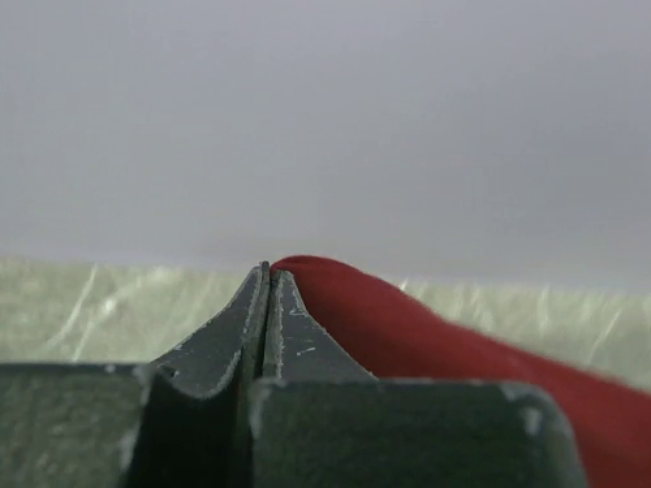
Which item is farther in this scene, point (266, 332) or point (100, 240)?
point (100, 240)

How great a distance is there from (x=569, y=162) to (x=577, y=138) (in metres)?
0.029

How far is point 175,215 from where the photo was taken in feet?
1.521

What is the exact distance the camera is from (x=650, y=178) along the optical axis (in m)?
0.465

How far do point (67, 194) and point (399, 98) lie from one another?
0.290 m

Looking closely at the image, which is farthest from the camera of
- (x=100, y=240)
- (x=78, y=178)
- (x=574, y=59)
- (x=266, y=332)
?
(x=100, y=240)

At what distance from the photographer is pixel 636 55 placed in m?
0.340

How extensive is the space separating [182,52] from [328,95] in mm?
102

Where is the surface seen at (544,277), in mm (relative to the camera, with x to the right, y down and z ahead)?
(260, 40, 622)

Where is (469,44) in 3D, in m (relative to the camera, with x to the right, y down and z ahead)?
(0.091, -0.126, 0.323)

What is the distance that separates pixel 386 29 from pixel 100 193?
275 mm

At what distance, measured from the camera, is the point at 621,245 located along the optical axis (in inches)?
22.33

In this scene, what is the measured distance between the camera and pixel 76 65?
1.029ft

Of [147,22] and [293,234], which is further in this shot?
[293,234]

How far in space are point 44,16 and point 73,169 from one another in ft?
0.475

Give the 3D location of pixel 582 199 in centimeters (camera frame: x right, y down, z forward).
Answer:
(23.9, -4.2, 48.7)

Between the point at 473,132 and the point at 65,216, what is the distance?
1.187ft

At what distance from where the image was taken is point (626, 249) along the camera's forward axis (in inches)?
22.70

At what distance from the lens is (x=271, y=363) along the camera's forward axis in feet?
0.269

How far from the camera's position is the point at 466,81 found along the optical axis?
350mm

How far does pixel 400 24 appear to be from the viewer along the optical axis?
30.6 cm

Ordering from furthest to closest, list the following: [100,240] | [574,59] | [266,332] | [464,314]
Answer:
[464,314], [100,240], [574,59], [266,332]

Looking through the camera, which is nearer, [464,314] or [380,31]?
[380,31]
